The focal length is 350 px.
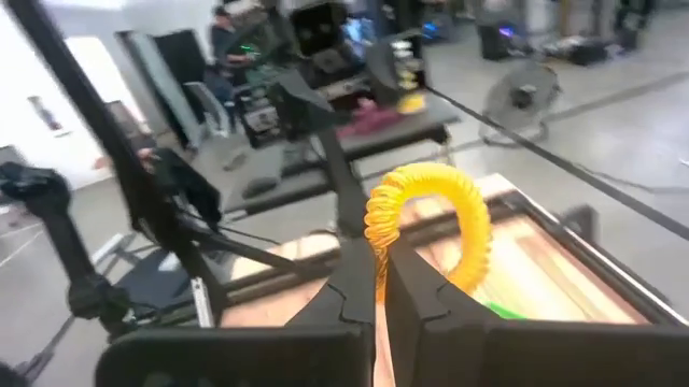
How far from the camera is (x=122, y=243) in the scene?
2039 mm

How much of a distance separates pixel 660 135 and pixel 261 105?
298.7 centimetres

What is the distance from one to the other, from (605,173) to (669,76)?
65.61 inches

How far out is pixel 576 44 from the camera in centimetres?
384.8

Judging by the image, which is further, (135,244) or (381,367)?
(135,244)

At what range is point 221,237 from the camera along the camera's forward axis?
73.0 cm

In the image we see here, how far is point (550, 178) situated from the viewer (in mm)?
2283

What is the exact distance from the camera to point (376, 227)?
0.110 meters

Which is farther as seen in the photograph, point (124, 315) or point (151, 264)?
point (151, 264)

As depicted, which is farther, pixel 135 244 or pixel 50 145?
pixel 50 145

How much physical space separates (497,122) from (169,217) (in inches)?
107.13

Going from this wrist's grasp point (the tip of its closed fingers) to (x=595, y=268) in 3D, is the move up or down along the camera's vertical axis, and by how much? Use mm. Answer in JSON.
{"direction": "down", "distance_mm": 109}

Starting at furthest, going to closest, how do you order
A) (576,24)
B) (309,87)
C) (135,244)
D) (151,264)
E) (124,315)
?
(576,24) > (135,244) > (151,264) > (124,315) > (309,87)

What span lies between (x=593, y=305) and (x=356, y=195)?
450 millimetres

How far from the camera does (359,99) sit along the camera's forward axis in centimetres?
35.8

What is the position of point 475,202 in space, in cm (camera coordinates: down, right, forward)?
(0.3, 4.7, 12.2)

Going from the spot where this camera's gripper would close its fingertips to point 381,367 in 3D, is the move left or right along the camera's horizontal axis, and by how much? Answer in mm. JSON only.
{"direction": "right", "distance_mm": 56}

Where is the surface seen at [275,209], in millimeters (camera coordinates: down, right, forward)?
(43, -212, 1113)

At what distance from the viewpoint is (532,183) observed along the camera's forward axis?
2.297m

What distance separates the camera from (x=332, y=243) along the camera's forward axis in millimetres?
895

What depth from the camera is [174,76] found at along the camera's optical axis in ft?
16.804

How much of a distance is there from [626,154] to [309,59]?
2.682 meters

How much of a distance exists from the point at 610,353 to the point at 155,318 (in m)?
0.965

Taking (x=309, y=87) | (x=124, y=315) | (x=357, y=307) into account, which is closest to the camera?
(x=357, y=307)

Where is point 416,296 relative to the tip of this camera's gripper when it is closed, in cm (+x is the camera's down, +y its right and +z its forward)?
(0.1, 0.4, -4.1)

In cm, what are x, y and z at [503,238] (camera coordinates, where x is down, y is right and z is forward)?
(9.1, 34.7, 74.2)

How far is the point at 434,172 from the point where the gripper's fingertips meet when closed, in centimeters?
3.7
